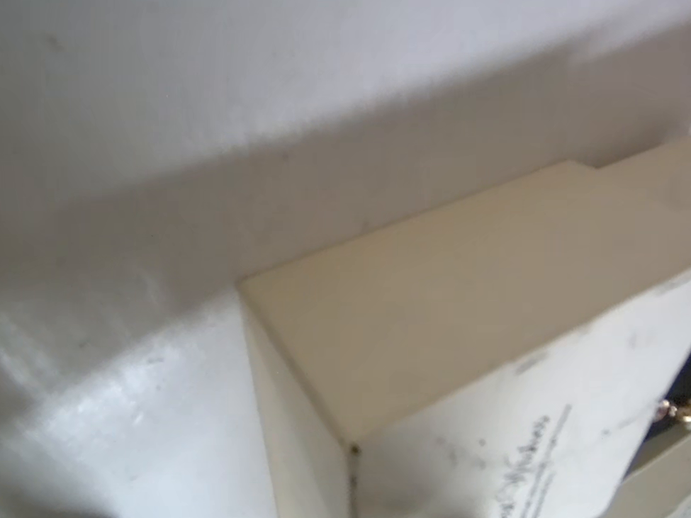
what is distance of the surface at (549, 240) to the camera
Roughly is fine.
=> It's about 0.08 metres away.
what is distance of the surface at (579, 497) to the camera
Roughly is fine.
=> It's about 0.11 metres away.
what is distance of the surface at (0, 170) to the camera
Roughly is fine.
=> It's about 0.05 metres away.
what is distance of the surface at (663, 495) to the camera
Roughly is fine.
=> It's about 0.19 metres away.
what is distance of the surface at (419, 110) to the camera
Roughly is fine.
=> It's about 0.08 metres away.
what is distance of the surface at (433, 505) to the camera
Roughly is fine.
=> It's about 0.07 metres away.
